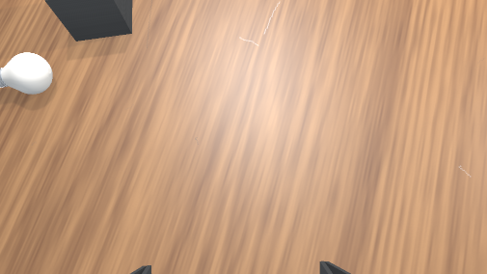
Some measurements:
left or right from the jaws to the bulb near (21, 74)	left
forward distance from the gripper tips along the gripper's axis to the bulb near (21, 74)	14.4 cm
